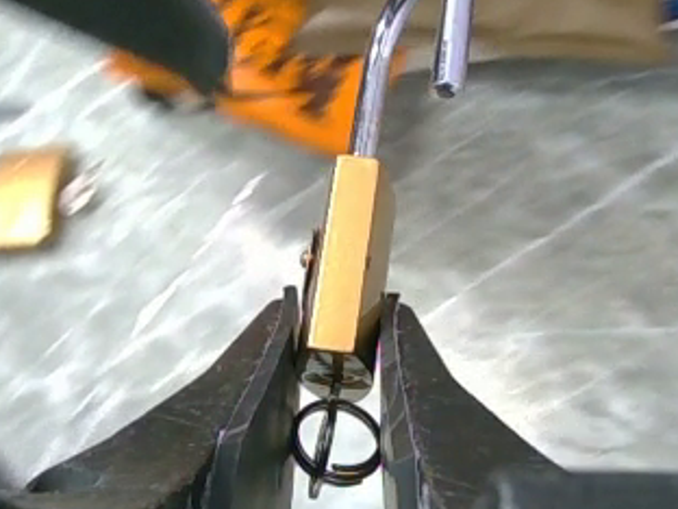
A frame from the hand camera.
Prompt: Tell me whether pixel x=503, y=27 is closer to the camera than pixel x=135, y=175.
Response: Yes.

Prompt: I'd like the distance from the camera to pixel x=174, y=346. (Unit: cm) Digits only.
Response: 47.3

Prompt: What distance separates pixel x=11, y=331 from the camera (cm)? Digits only.
Response: 51.0

Prompt: Please tell me the depth of pixel x=224, y=479 as seen from the camera. (Unit: cm) Digits only.
Response: 7.7

Prompt: Would pixel x=613, y=479 be farther from the viewpoint than pixel x=624, y=92?
Response: No.

